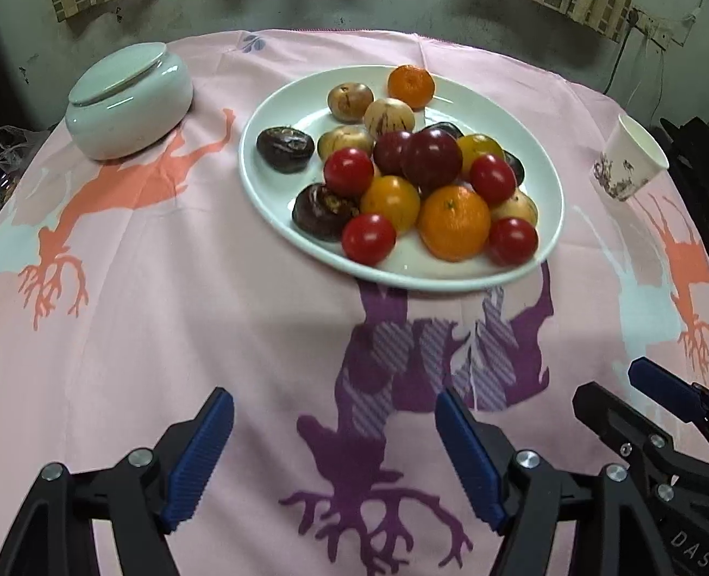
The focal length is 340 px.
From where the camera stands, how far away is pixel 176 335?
180 millimetres

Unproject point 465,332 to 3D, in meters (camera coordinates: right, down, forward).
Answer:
(0.070, 0.027, 0.199)

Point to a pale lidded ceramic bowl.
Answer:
(130, 100)

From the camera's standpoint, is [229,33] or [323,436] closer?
[323,436]

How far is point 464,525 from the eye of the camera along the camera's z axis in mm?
145

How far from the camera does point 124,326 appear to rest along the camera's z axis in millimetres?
178

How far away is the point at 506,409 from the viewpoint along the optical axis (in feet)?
0.584

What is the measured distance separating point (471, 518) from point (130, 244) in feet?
0.950

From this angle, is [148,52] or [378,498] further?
[148,52]

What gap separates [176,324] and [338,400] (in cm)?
10.8

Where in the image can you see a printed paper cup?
[629,157]

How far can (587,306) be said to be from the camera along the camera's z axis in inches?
8.50

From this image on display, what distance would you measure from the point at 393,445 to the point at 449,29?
98.9 cm

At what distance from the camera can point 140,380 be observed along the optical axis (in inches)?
6.50

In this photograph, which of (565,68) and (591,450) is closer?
(591,450)

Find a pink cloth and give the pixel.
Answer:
(203, 296)

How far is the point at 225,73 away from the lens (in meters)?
0.305

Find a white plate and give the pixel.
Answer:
(415, 271)

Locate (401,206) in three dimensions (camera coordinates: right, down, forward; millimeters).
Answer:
(28, -48, 193)

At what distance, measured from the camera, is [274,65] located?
309mm

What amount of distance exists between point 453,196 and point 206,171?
18.8cm
